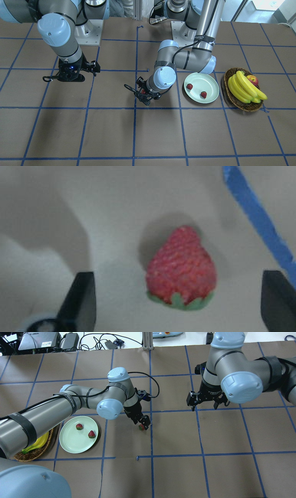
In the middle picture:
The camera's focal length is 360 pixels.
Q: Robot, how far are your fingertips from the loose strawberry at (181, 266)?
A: about 0.6 in
